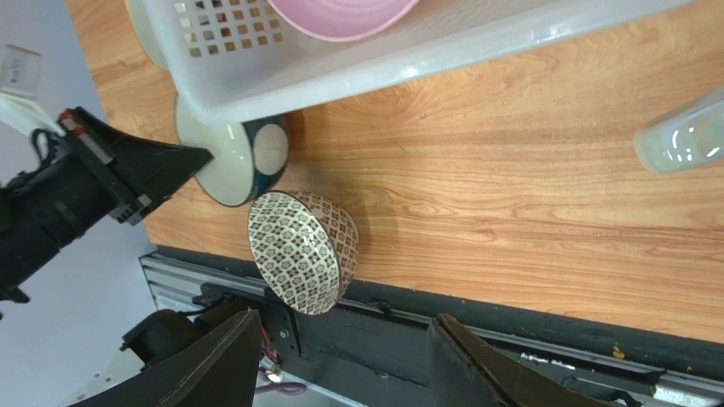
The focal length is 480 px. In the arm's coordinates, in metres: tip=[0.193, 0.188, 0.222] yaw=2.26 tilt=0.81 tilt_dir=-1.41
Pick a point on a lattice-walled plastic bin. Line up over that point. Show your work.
Lattice-walled plastic bin: pixel (254, 70)
Where the gripper would land: (582, 161)
Error right in the picture ≈ -0.232 m
Error up in the picture ≈ 0.038 m
Picture right, in the arm's axes = (cos(yaw), sin(yaw)) = (cos(2.26), sin(2.26)) = (-0.636, 0.772)
Picture up, in the arm's axes = (-sin(yaw), cos(yaw)) = (-0.772, -0.636)
Move = error right · picture right + error up · picture up = -0.232 · (-0.636, 0.772) + 0.038 · (-0.772, -0.636) = (0.118, -0.203) m
Target = tip + move = (0.193, 0.188) + (0.118, -0.203) = (0.311, -0.015) m
Length of the move = √(0.118² + (-0.203)²) = 0.235 m
Lined up before moving (within 0.02 m)? 0.235 ≥ 0.02, so no
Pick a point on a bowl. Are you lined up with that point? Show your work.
Bowl: pixel (304, 232)
Where the gripper would land: (582, 161)
Error right in the picture ≈ -0.182 m
Error up in the picture ≈ -0.082 m
Picture right, in the arm's axes = (cos(yaw), sin(yaw)) = (cos(2.26), sin(2.26)) = (-0.636, 0.772)
Picture up, in the arm's axes = (-sin(yaw), cos(yaw)) = (-0.772, -0.636)
Move = error right · picture right + error up · picture up = -0.182 · (-0.636, 0.772) + (-0.082) · (-0.772, -0.636) = (0.179, -0.088) m
Target = tip + move = (0.193, 0.188) + (0.179, -0.088) = (0.372, 0.100) m
Length of the move = √(0.179² + (-0.088)²) = 0.199 m
Lined up (within 0.02 m)? 0.199 ≥ 0.02, so no
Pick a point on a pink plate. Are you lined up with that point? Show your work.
Pink plate: pixel (340, 18)
Where the gripper would land: (582, 161)
Error right in the picture ≈ -0.172 m
Error up in the picture ≈ 0.074 m
Picture right, in the arm's axes = (cos(yaw), sin(yaw)) = (cos(2.26), sin(2.26)) = (-0.636, 0.772)
Picture up, in the arm's axes = (-sin(yaw), cos(yaw)) = (-0.772, -0.636)
Move = error right · picture right + error up · picture up = -0.172 · (-0.636, 0.772) + 0.074 · (-0.772, -0.636) = (0.052, -0.180) m
Target = tip + move = (0.193, 0.188) + (0.052, -0.180) = (0.245, 0.008) m
Length of the move = √(0.052² + (-0.180)²) = 0.187 m
Lined up (within 0.02 m)? 0.187 ≥ 0.02, so no
